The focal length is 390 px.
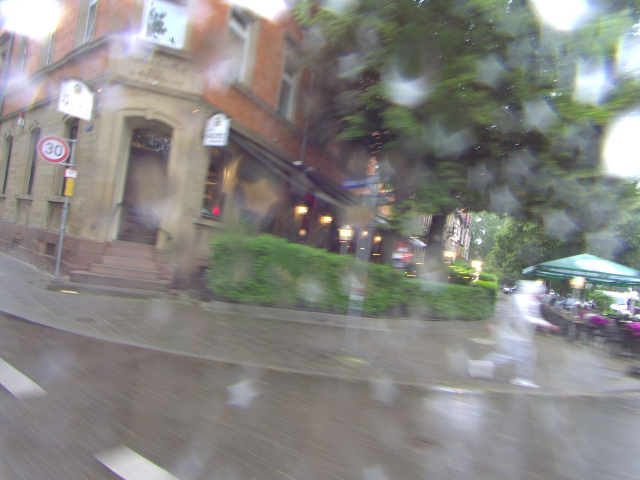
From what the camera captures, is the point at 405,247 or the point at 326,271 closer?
the point at 326,271

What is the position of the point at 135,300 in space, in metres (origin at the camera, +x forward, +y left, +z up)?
(8.41, 3.93, -1.24)

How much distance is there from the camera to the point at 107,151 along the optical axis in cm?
921

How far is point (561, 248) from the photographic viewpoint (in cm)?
3386

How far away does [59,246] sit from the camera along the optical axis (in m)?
9.20

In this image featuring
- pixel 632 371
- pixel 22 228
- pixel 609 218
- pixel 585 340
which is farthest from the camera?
pixel 585 340

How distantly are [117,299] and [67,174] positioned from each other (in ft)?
10.7

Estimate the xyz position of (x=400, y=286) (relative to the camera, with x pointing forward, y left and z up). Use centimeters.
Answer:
(966, -197, -110)

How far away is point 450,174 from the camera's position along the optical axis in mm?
9894

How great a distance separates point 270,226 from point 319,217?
11.0 ft

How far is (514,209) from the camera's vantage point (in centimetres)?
1052

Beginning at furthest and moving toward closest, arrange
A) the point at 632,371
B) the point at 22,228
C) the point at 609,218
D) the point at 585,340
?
the point at 585,340 → the point at 22,228 → the point at 609,218 → the point at 632,371

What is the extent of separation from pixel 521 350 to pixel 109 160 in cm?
945

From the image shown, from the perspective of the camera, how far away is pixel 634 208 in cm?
1056

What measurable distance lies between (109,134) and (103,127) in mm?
228

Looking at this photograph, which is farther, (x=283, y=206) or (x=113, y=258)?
(x=283, y=206)

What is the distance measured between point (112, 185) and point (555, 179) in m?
10.9

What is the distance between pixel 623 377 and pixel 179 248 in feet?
34.8

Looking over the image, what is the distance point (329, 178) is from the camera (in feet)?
56.0

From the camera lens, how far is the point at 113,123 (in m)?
9.21

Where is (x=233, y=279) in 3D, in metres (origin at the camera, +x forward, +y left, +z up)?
(8.41, 1.85, -0.81)

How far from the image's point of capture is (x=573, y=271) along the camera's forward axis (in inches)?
602

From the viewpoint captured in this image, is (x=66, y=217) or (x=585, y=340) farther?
(x=585, y=340)
